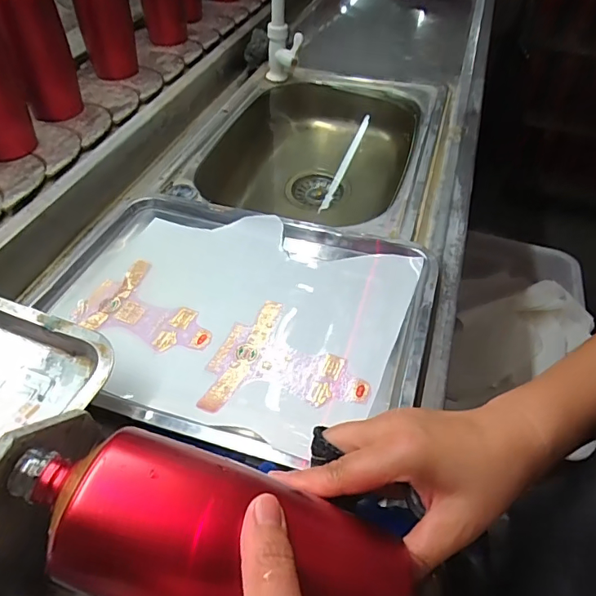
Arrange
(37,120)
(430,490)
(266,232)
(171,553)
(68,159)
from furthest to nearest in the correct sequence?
1. (37,120)
2. (68,159)
3. (266,232)
4. (430,490)
5. (171,553)

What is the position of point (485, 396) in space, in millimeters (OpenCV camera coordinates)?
(381, 200, 968)

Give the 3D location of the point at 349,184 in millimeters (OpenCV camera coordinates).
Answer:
(79, -174, 732)

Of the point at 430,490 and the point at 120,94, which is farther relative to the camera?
the point at 120,94

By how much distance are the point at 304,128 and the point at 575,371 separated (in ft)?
2.07

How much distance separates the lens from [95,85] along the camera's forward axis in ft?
2.66

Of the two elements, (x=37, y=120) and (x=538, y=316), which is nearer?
(x=37, y=120)

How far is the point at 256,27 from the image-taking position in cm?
92.8

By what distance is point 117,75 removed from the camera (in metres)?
0.86

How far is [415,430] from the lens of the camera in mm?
271

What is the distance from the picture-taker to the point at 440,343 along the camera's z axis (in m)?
0.44

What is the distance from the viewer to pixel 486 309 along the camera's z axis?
1004 mm

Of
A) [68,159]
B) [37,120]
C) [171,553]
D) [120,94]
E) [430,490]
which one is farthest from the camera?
[120,94]

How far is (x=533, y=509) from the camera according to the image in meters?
0.29

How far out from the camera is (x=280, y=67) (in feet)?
2.81

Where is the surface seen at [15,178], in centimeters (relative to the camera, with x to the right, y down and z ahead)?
(-36.0, -15.2, 60.4)

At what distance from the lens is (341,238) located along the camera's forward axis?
0.54 metres

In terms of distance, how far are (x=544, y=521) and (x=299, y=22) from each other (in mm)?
2395

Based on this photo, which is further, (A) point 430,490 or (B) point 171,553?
(A) point 430,490

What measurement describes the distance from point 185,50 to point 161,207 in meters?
0.48

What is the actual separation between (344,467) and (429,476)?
0.05 metres

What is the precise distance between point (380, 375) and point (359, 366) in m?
0.02

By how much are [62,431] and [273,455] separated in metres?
0.15
